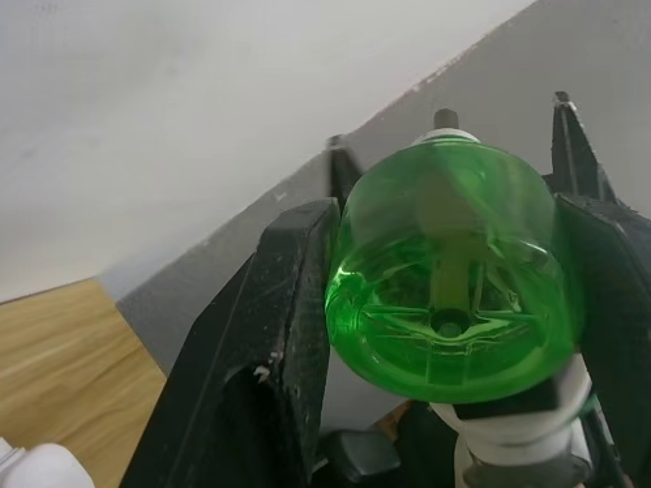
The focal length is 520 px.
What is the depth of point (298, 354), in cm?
6.6
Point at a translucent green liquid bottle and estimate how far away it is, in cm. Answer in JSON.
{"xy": [454, 302], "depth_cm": 8.3}
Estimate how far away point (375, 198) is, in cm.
9.6
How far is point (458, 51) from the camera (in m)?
0.72
